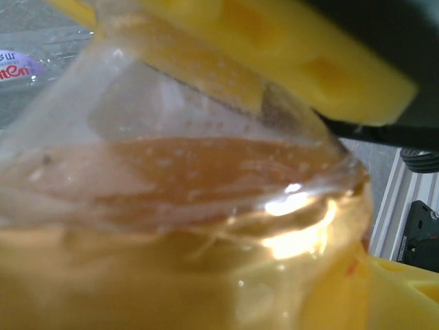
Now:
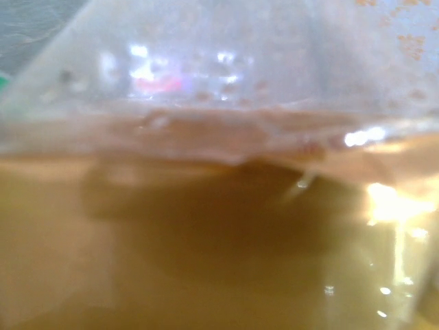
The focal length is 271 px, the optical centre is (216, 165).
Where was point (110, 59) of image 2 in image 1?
out of view
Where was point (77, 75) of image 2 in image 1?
out of view
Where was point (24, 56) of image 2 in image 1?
out of view
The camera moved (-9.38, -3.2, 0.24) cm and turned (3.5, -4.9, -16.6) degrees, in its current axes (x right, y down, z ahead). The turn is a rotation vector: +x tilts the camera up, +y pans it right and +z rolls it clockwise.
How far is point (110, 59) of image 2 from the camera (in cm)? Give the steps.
In image 1: out of view, so can't triangulate
Depth: about 42.9 cm
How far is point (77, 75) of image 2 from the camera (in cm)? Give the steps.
In image 1: out of view, so can't triangulate
Depth: about 40.1 cm
